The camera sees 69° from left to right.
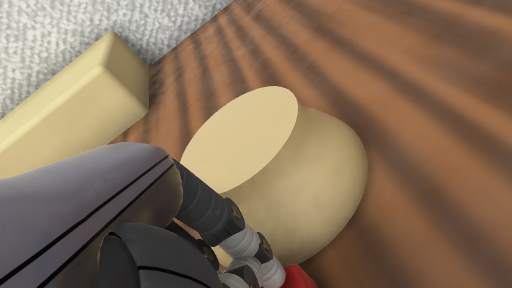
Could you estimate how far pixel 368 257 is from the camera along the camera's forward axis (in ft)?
0.635

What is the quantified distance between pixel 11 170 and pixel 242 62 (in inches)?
14.21

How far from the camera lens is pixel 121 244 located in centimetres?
7.7

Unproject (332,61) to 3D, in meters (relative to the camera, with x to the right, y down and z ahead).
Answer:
(0.070, -0.076, 0.344)

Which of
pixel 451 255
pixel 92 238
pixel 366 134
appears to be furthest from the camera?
pixel 366 134

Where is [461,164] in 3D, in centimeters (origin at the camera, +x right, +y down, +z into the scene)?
(11.0, 1.1, 19.9)

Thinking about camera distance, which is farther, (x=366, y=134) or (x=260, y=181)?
(x=366, y=134)

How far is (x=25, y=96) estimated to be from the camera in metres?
0.672

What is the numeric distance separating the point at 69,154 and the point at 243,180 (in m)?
0.423

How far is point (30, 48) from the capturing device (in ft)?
2.087

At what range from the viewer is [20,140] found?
50.8 centimetres

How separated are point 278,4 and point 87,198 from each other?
1.655ft

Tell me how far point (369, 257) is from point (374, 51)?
0.619ft

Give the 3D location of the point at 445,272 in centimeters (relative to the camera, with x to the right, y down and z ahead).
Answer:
(8.5, 5.8, 16.8)

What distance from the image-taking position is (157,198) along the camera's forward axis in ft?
0.329

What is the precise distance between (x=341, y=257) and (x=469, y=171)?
80 mm

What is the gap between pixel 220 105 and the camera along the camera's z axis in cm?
41.5

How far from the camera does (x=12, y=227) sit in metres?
0.056

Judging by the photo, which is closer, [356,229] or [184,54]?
[356,229]

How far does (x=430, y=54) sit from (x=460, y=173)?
11.3 centimetres

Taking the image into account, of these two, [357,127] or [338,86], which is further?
[338,86]

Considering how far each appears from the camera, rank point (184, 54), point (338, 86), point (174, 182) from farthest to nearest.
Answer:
point (184, 54) → point (338, 86) → point (174, 182)

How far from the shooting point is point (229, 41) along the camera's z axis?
21.31 inches
